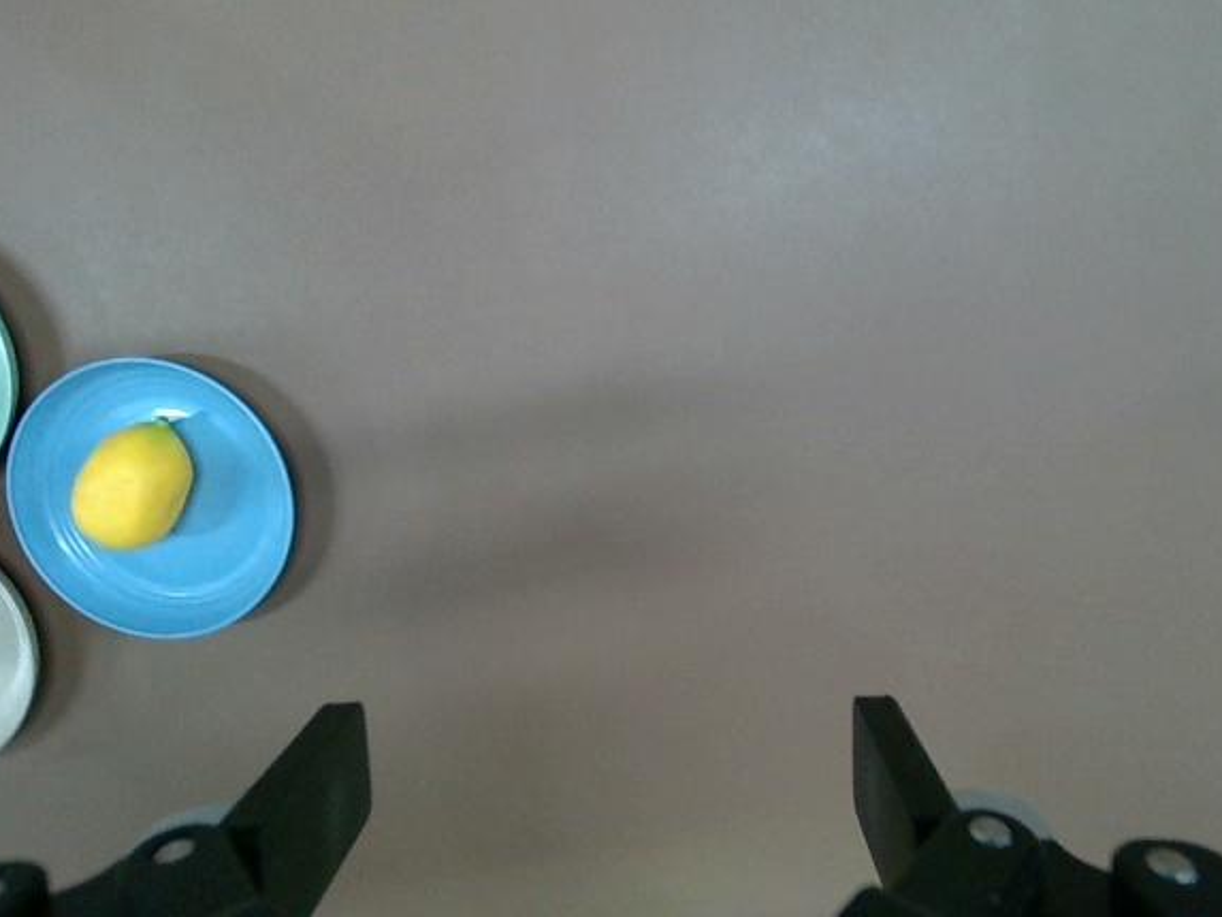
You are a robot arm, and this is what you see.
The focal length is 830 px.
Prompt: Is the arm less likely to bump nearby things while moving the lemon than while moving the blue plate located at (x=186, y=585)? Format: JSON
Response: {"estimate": "yes"}

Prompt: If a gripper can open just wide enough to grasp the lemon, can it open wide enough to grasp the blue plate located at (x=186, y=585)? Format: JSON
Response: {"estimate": "no"}

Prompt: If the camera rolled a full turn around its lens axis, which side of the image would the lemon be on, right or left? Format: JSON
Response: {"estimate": "left"}

